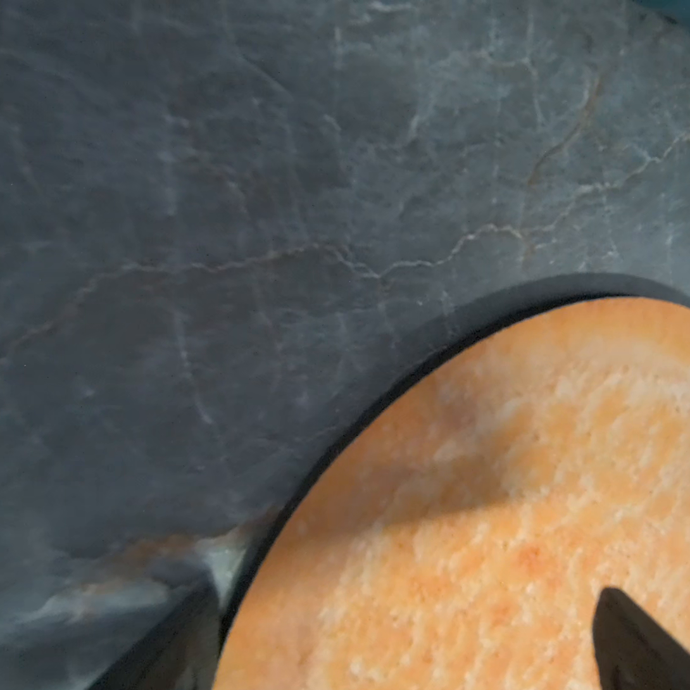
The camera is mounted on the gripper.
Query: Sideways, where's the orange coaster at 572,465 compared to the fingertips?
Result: 51 mm to the right
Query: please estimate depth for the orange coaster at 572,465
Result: About 119 mm
